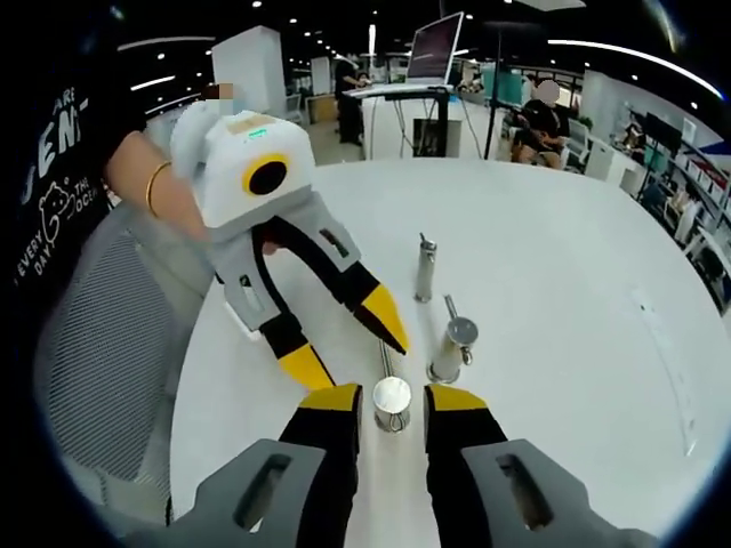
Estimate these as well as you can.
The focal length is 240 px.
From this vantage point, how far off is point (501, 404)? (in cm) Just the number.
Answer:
15.1
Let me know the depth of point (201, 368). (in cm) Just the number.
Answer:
17.6
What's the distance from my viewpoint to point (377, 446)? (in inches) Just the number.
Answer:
5.5
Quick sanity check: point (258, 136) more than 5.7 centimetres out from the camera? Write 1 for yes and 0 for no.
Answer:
1
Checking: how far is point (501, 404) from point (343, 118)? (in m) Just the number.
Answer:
3.734
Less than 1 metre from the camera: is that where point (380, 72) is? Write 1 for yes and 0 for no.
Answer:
0
